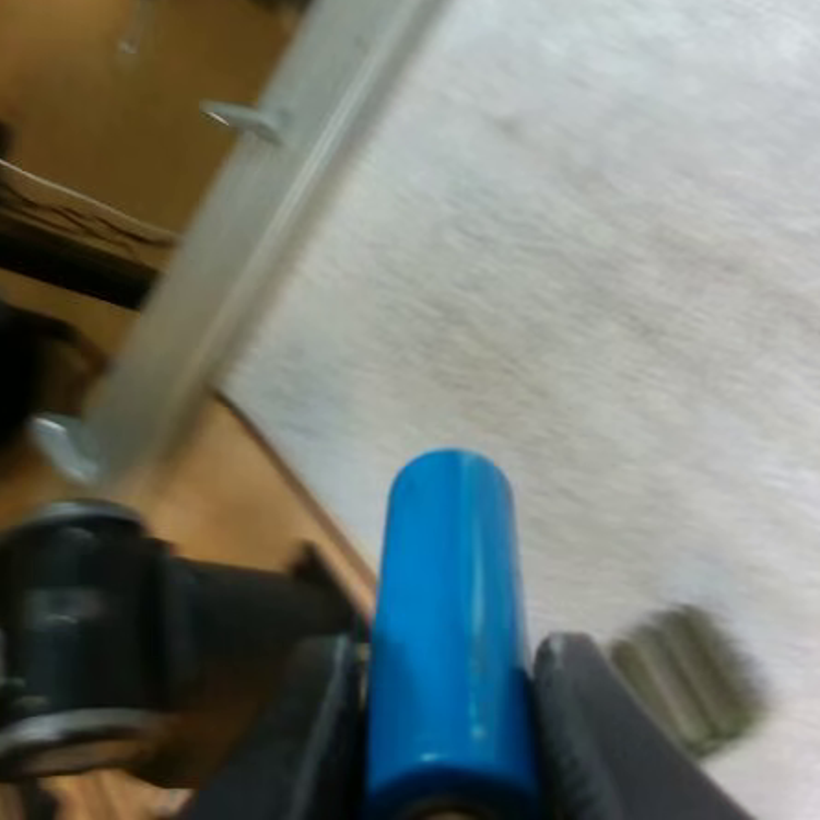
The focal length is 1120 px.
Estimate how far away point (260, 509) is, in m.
0.587
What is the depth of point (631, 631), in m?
0.376
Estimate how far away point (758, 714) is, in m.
0.372
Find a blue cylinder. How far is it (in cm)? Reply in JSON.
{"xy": [452, 747], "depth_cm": 9.6}
